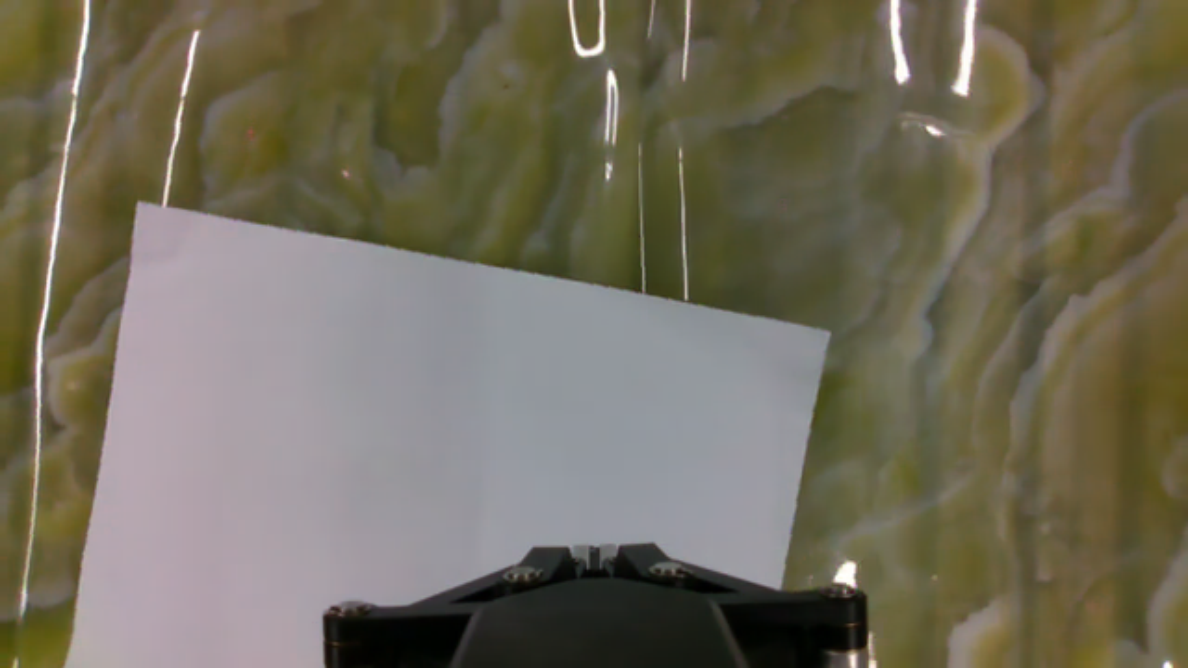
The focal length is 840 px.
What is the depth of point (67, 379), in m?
0.373
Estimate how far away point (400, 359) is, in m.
0.357
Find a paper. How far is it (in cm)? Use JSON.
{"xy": [401, 414], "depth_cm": 35.7}
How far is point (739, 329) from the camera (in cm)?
34.4
